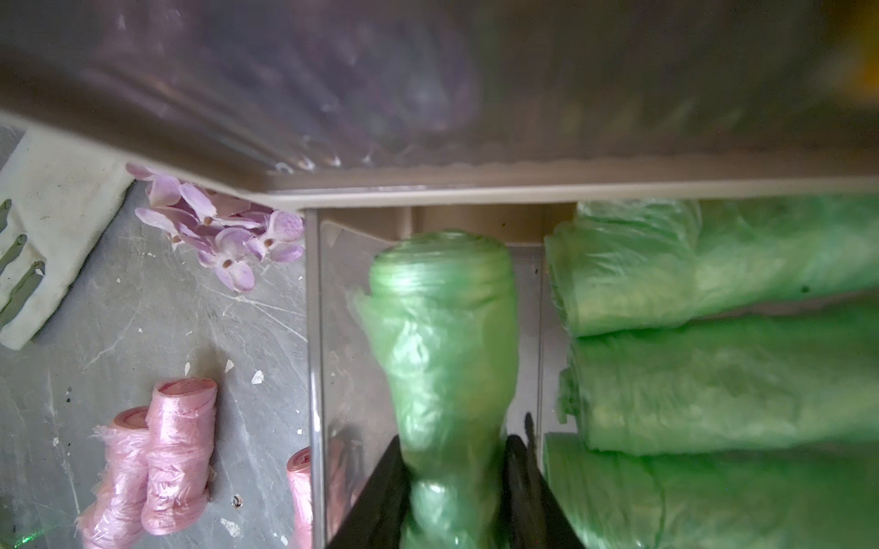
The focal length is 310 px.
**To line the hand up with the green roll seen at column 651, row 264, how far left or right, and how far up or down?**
Right: 5.6 cm; up: 5.2 cm.

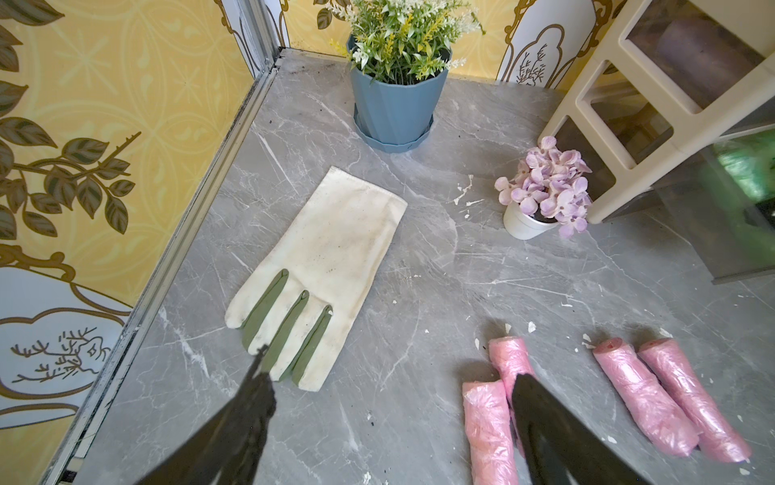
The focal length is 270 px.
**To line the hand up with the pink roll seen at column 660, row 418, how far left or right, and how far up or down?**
Right: 27.0 cm; down: 18.7 cm.

